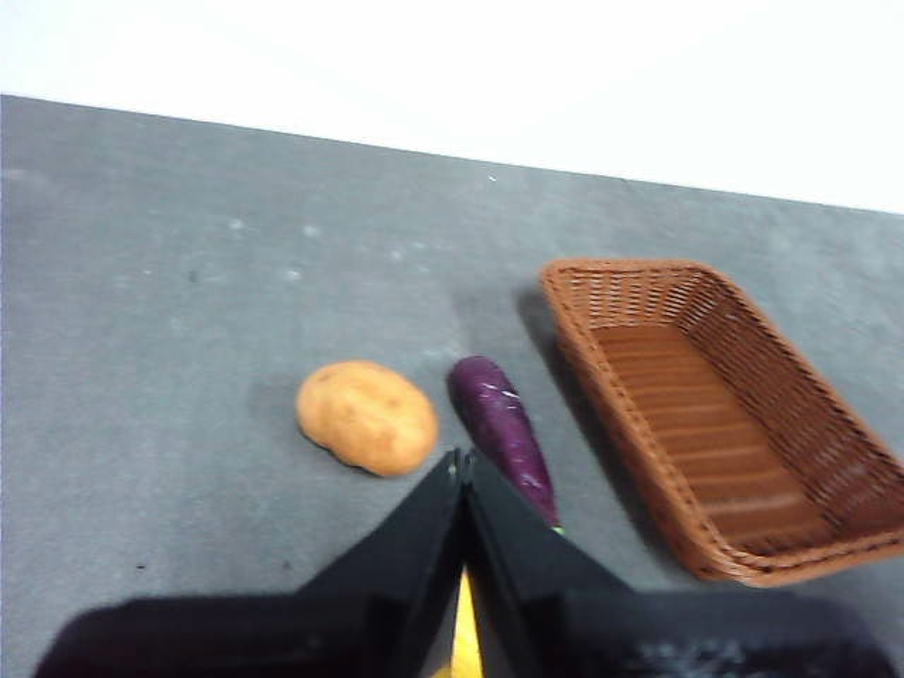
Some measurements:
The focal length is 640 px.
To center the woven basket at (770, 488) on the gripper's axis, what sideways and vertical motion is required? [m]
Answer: 0.229 metres right; 0.199 metres down.
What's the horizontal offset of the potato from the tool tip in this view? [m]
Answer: 0.061 metres left.
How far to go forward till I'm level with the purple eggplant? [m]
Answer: Around 0.282 metres.
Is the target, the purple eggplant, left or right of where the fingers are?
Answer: Right.
